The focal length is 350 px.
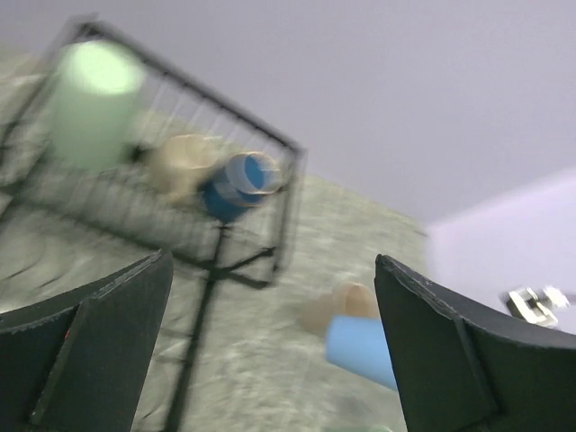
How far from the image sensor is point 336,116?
2.199 ft

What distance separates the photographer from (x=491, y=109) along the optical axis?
64.3 centimetres

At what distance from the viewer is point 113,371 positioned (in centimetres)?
10.1

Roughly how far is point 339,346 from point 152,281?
0.343 m

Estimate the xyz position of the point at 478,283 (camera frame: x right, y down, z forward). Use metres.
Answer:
(0.503, 0.170, 0.917)

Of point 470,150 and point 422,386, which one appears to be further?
point 470,150

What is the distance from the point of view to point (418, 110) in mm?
649

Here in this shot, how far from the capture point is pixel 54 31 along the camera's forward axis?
1.696 feet

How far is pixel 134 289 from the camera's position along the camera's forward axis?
0.373 ft

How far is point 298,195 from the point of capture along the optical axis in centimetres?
79.2

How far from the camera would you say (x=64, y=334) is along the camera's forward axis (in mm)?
79

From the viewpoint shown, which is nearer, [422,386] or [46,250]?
[422,386]

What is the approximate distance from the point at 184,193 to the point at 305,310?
405mm

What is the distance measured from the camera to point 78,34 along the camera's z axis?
341 millimetres

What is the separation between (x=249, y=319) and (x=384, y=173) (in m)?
0.466

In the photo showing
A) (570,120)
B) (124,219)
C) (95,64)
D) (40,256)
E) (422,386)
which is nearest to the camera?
(422,386)

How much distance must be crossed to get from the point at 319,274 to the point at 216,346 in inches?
10.64

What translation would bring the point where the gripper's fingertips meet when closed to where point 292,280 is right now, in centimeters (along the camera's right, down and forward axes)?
(1.8, 10.5, 55.1)

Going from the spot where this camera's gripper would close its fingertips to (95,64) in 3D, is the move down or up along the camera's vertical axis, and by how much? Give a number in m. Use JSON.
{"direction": "up", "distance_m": 0.138}

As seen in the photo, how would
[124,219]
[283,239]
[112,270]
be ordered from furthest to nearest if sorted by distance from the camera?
1. [124,219]
2. [112,270]
3. [283,239]

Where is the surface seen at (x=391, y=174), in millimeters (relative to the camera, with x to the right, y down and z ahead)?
(250, -105, 838)

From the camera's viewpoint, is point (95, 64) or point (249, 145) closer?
point (95, 64)

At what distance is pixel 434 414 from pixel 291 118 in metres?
0.638

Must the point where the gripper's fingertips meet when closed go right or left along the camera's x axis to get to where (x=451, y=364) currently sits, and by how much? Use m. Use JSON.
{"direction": "right", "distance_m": 0.043}

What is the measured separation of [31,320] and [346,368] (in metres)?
0.411

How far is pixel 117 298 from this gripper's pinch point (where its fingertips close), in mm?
64

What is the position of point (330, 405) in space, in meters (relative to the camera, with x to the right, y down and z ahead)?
(0.082, 0.349, 0.652)
